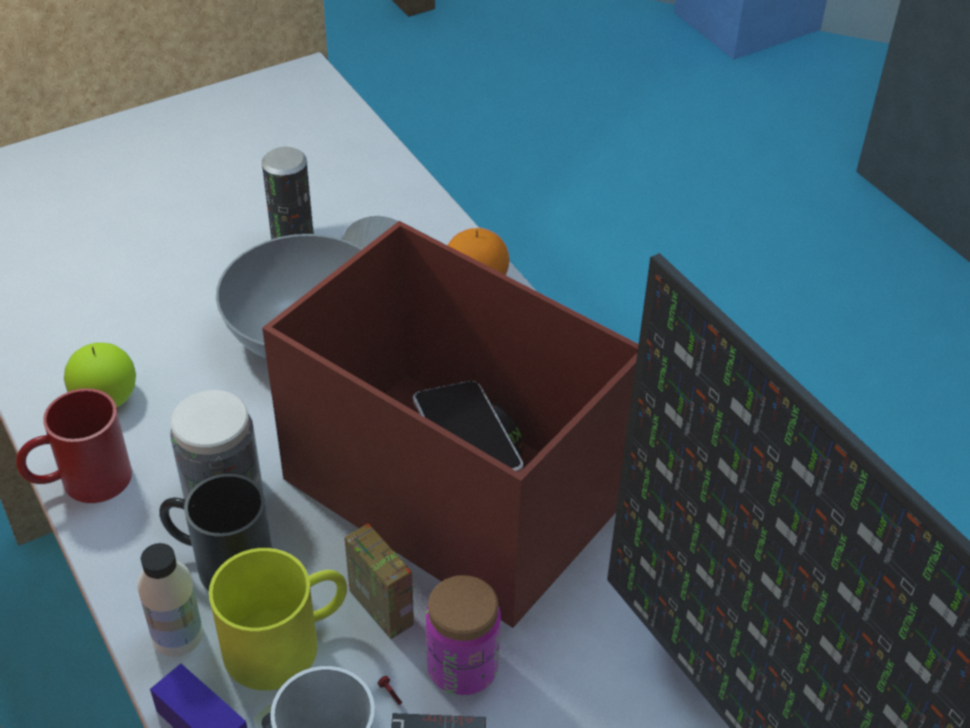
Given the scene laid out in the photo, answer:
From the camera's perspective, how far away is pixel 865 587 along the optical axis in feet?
2.777

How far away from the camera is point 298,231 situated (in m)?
1.658

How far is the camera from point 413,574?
4.458ft

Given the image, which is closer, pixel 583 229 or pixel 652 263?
pixel 652 263

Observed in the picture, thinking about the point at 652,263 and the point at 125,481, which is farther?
the point at 125,481

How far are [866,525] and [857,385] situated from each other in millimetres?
1868

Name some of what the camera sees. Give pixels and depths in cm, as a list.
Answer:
- bolt [386, 684]: 126.2 cm
- can [287, 191]: 161.2 cm

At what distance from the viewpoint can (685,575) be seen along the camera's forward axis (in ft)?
3.443

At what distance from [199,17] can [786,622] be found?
1.274 m

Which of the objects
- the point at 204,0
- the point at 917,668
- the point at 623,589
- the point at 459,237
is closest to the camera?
the point at 917,668

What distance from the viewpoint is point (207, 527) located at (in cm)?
135.3

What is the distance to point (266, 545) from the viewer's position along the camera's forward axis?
1321 mm

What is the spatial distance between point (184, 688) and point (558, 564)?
14.60 inches

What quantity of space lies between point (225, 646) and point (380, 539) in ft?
0.552

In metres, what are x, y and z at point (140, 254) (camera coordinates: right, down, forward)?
(-0.422, -0.134, 1.688)

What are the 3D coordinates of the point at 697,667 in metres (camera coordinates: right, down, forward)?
(0.169, 0.241, 1.091)

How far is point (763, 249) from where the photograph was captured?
289.9cm

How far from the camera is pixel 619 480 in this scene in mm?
1377
